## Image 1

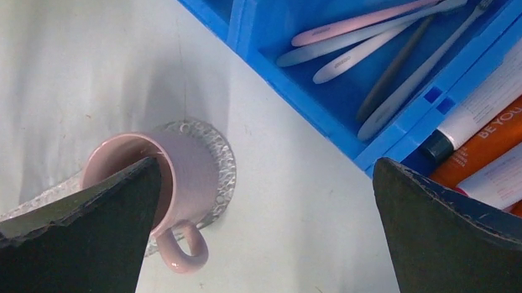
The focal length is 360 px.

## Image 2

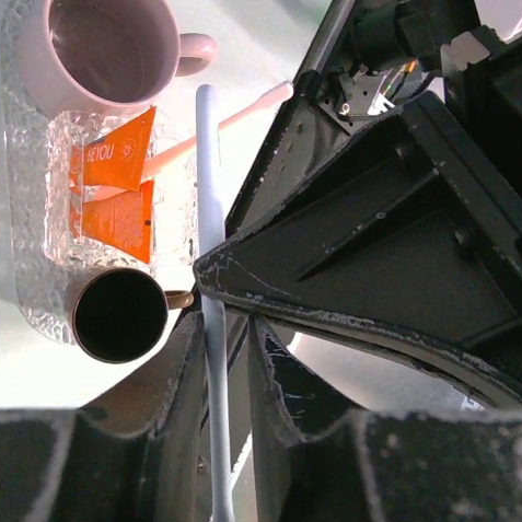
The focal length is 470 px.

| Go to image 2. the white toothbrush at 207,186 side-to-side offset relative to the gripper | 0.7 centimetres to the left |
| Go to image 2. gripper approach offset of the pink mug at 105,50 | 28.7 centimetres |
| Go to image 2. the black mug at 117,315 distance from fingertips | 24.1 centimetres |
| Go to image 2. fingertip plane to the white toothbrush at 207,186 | 4.2 centimetres |
